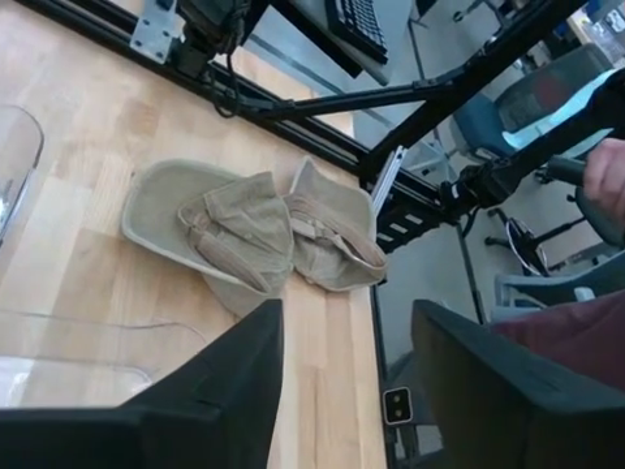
> Check if pixel <210, 216> is closer to camera than pixel <392, 265>.
Yes.
> Check whether the distance from the camera to pixel <193, 202> exceeds 1000 millimetres.
No.
> Estimate the distance from the camera to pixel <365, 106>. Measure in millimetres.
684 millimetres.
> What distance separates pixel <261, 254> from pixel <59, 128>? Measure in millimetres.
278 millimetres.
> 820 millimetres — is pixel <261, 254> closer than that to the camera?
Yes.
> What distance is there between pixel <210, 216> and pixel <365, 106>? Measure in millimetres.
322 millimetres.
> Estimate the real-world distance between pixel <193, 202> and pixel <443, 240>. Measure in millimetres.
2305 millimetres.
> distance from camera to pixel <59, 128>? Measure in millimetres.
479 millimetres.
